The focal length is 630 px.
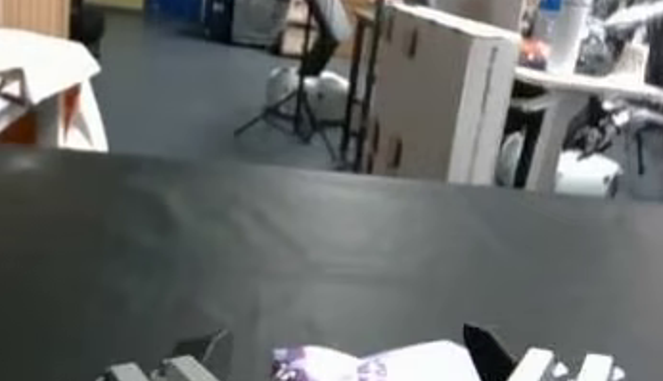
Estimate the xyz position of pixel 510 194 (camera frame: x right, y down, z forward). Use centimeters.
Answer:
(17.8, 0.4, 62.7)

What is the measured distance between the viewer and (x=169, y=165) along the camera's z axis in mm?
573

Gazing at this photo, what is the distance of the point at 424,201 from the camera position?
578mm

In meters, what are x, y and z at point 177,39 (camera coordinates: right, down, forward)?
(-1.427, -1.398, 5.806)

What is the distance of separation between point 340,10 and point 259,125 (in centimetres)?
82.2

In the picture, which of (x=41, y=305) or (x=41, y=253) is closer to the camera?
(x=41, y=305)

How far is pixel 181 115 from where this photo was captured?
11.801 ft

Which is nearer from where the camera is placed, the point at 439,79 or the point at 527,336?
the point at 527,336

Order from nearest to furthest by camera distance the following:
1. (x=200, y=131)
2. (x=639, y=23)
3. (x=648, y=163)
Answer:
(x=639, y=23) → (x=200, y=131) → (x=648, y=163)

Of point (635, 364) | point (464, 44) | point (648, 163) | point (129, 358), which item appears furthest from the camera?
point (648, 163)

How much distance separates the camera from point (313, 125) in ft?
11.59

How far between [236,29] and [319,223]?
588.0 centimetres

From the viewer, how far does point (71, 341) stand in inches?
12.75

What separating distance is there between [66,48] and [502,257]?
84.4cm

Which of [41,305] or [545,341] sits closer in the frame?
[41,305]

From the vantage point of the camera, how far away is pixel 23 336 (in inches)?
12.72

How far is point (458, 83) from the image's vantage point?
1.35m

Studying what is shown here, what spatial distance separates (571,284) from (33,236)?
0.38 m

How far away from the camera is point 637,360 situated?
1.258 feet

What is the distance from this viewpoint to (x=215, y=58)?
5.21 metres

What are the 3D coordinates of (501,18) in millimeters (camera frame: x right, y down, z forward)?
(667, -678, 2478)

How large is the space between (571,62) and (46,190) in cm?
127.7

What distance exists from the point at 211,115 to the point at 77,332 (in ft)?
11.28
